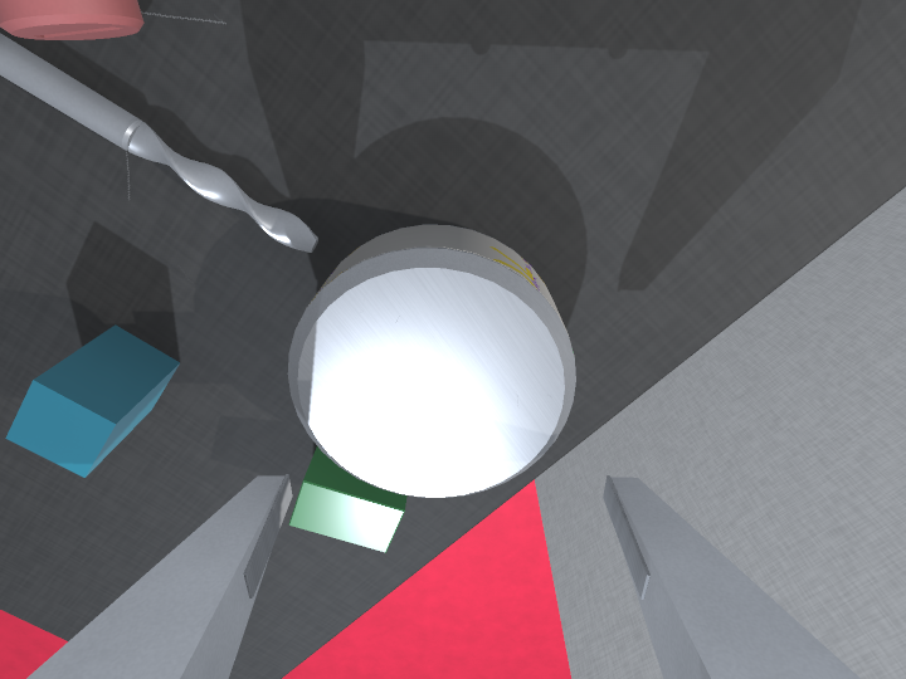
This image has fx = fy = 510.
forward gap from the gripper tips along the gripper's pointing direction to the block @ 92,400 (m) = 0.017
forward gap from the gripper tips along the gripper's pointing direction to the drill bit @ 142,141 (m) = 0.044
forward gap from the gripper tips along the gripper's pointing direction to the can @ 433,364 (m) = 0.014
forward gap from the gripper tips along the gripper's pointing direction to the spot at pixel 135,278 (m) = 0.051
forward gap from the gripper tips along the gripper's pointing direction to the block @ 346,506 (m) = 0.018
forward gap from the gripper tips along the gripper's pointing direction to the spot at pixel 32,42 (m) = 0.052
